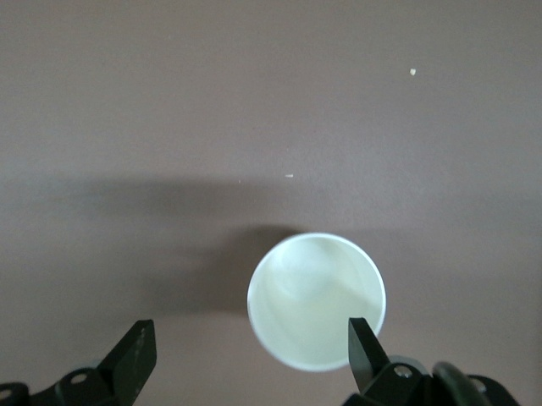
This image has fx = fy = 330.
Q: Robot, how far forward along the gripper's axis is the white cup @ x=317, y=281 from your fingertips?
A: Approx. 9.3 cm.
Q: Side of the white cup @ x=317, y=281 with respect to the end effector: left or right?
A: Right.
